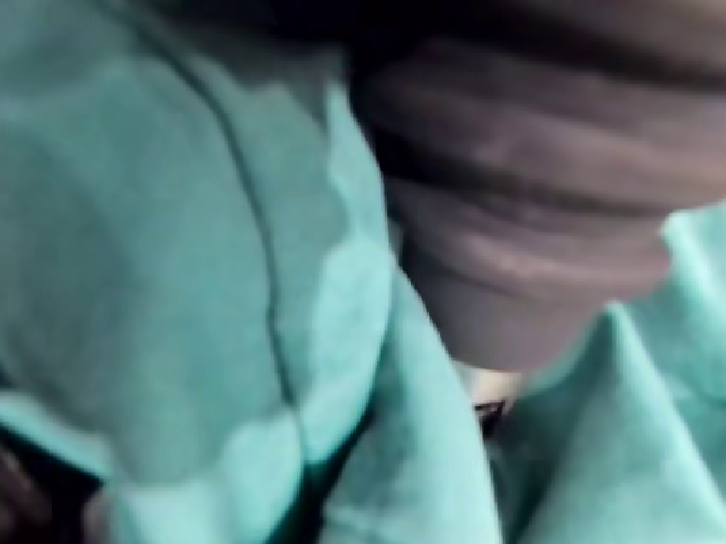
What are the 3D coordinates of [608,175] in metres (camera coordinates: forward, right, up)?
(0.081, 0.049, 0.019)

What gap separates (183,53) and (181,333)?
0.05 meters

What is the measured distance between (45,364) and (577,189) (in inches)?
3.95

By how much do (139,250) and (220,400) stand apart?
0.03 metres

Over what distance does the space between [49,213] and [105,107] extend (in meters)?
0.02

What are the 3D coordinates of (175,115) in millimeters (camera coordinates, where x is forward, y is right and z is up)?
(66, -30, 25)

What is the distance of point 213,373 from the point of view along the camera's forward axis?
74 millimetres

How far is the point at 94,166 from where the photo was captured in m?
0.07

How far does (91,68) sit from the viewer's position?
6.3cm

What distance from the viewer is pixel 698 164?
7.2 centimetres

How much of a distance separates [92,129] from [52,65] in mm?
12

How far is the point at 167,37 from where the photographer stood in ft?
0.19

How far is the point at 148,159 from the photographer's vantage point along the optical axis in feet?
0.24

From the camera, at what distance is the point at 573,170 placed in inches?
3.04

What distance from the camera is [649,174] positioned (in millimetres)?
79

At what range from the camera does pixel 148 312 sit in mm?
79

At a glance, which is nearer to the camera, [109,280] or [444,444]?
[444,444]

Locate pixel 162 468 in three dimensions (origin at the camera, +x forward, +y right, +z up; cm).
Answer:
(6.4, -3.1, -3.0)

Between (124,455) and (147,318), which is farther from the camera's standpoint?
(147,318)
